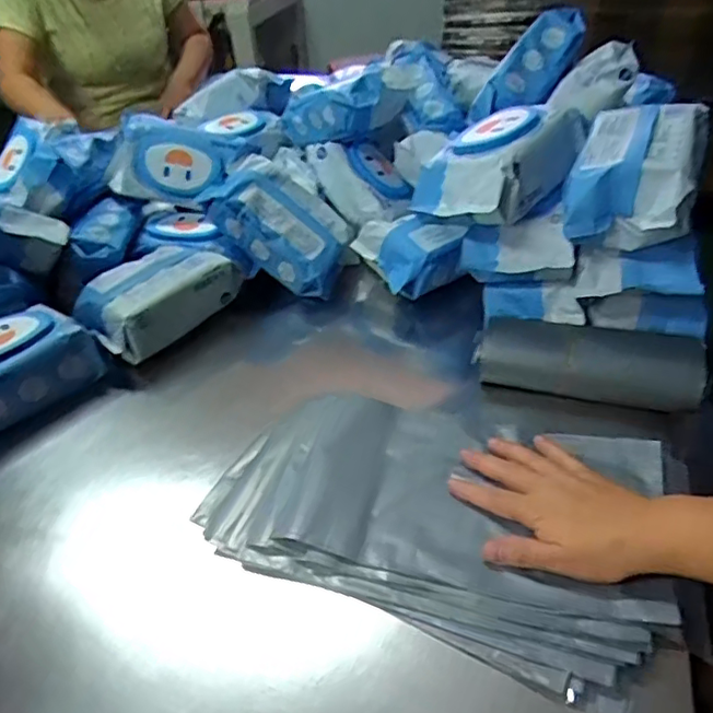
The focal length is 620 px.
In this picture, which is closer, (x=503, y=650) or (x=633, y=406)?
(x=503, y=650)

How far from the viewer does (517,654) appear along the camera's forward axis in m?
0.419

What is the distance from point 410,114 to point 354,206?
13.7 centimetres

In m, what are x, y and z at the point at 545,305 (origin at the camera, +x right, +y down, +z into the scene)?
(0.195, -0.053, 0.644)

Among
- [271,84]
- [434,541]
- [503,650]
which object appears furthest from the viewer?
[271,84]

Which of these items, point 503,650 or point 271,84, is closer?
point 503,650

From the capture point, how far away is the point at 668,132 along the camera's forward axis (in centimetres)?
55.2

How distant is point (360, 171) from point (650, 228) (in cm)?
41.4

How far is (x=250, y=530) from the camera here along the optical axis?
508 millimetres

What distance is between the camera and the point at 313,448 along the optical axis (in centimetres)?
57.3

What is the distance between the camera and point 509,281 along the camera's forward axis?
646 mm

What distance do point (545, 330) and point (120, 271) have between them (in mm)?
480

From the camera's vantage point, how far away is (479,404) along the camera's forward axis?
2.041ft

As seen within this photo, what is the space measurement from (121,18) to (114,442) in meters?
0.992

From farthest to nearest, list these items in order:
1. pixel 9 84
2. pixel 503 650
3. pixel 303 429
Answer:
pixel 9 84, pixel 303 429, pixel 503 650

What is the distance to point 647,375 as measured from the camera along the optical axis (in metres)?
0.580

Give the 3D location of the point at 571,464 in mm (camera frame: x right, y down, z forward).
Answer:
(180, 90, 520)

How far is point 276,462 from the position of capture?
22.35 inches

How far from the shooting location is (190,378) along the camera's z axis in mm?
735

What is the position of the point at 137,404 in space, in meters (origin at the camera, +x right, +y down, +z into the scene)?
(-0.243, 0.053, 0.689)

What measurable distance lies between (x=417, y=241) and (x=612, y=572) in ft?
1.416

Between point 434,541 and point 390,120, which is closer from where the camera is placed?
point 434,541

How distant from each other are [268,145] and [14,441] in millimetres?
528
